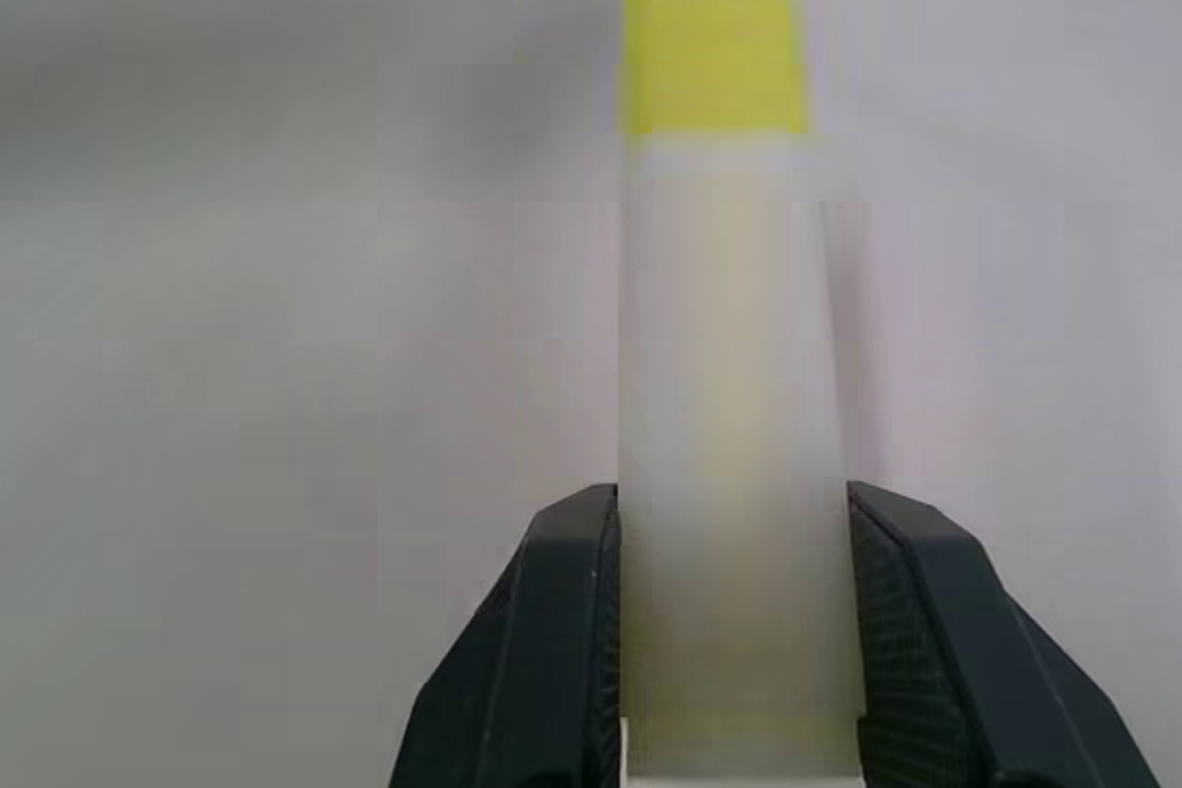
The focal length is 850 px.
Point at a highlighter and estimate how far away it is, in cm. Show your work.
Location: (730, 421)
Endpoints: (620, 355), (830, 351)
Size in pixels = √((830 - 620)² + (355 - 351)²) = 210 px
Physical size ≈ 2.3 cm
Depth = focal length · physical size / size in pixels = 850 · 2.3 / 210 = 9.3 cm
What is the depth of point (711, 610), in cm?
8.1
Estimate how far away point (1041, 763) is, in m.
0.058
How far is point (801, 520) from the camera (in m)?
0.084
